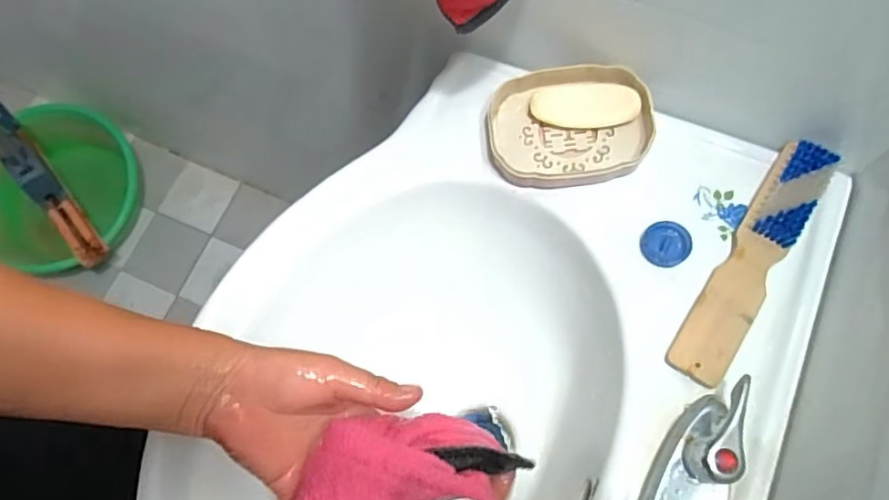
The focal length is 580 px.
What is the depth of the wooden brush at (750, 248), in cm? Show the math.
Opposite edges: (819, 144), (689, 377)
Real size across the view ≈ 20.2 cm
Apparent size = √((819 − 689)² + (377 − 144)²) = 267 px
Distance from the camera = focal length × real size ÷ apparent size = 580 × 20.2 ÷ 267 = 43.9 cm
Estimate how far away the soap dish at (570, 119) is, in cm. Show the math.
Opposite edges: (484, 127), (655, 127)
Real size across the view ≈ 14.3 cm
Apparent size = 655 − 484 = 171 px
Distance from the camera = focal length × real size ÷ apparent size = 580 × 14.3 ÷ 171 = 48.5 cm
